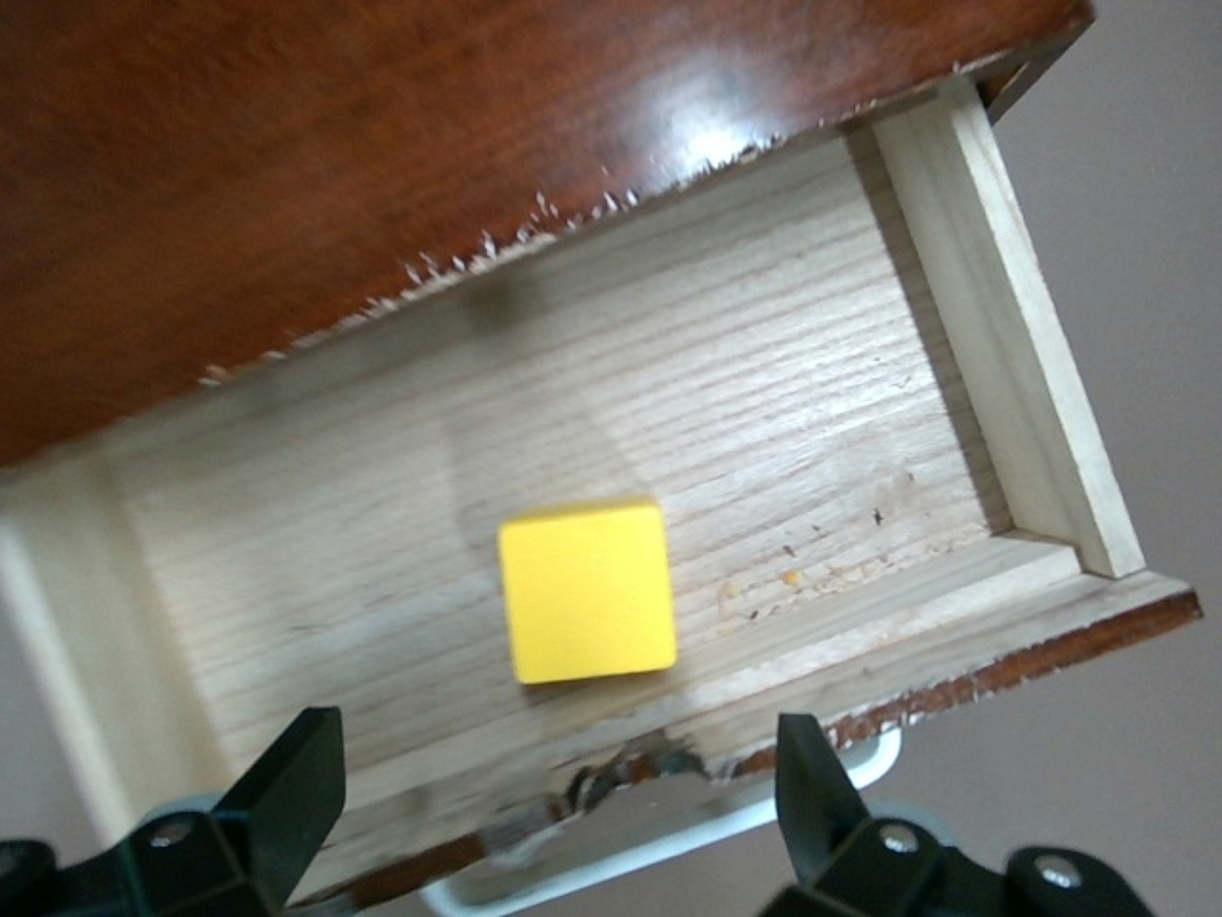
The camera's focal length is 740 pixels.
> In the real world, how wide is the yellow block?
4.8 centimeters
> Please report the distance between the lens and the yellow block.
21.7 centimeters
